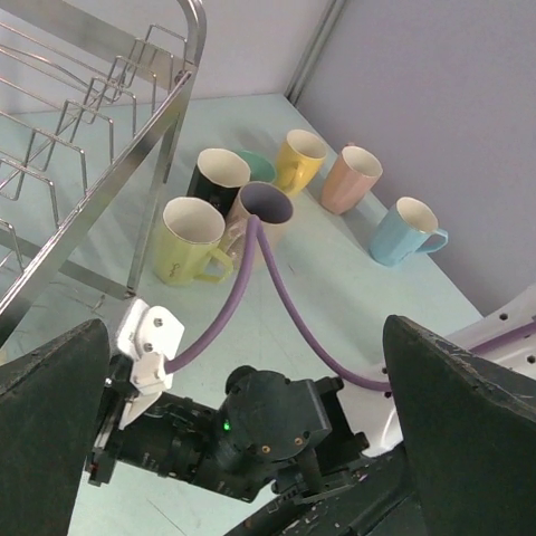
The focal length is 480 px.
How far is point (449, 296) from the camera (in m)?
0.894
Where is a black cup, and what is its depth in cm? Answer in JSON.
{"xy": [220, 172], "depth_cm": 73.0}
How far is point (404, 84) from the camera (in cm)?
94.3
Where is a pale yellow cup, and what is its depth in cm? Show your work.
Position in the image: (191, 228)
Edges: (188, 196), (194, 279)
Apparent size = √((194 - 188)² + (279 - 196)²) = 83 px
Real size ≈ 11.2 cm
Depth = focal length · real size / apparent size = 480 · 11.2 / 83 = 64.8 cm
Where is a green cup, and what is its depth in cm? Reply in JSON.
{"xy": [260, 166], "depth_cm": 85.1}
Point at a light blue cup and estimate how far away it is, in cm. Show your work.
Position in the image: (408, 233)
Edges: (372, 257), (433, 214)
Apparent size = √((433 - 372)² + (257 - 214)²) = 75 px
Real size ≈ 12.7 cm
Depth = focal length · real size / apparent size = 480 · 12.7 / 75 = 81.3 cm
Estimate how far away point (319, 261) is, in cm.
82.5
